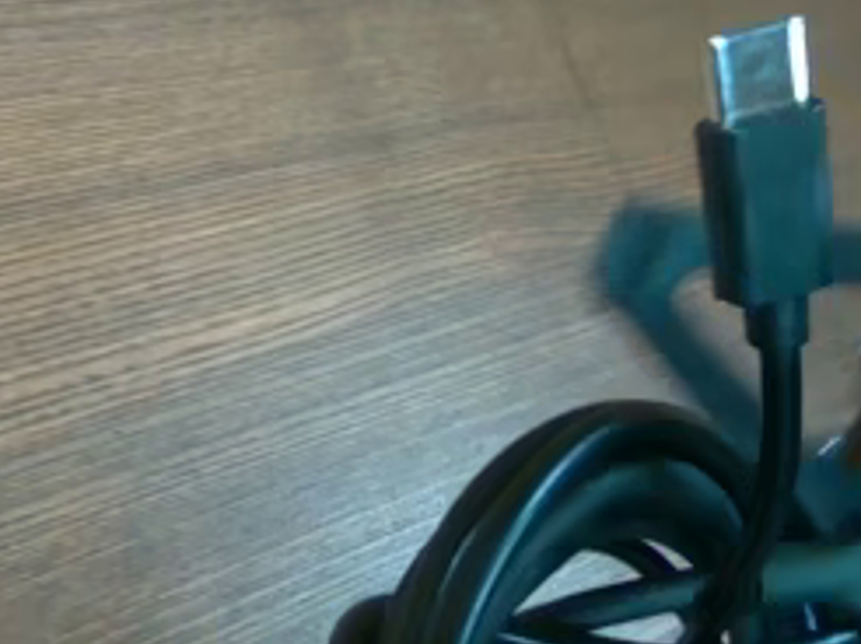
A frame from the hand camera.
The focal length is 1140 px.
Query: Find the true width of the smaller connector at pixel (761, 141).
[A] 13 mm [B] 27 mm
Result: A
